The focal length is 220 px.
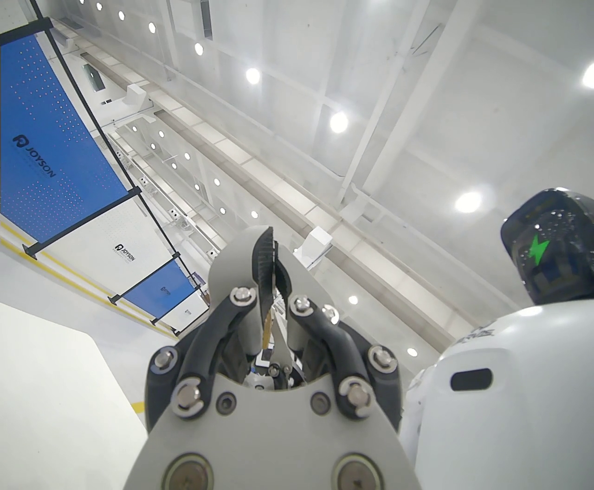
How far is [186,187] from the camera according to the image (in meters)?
7.956

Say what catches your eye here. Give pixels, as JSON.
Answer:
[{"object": "key", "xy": [266, 324]}]
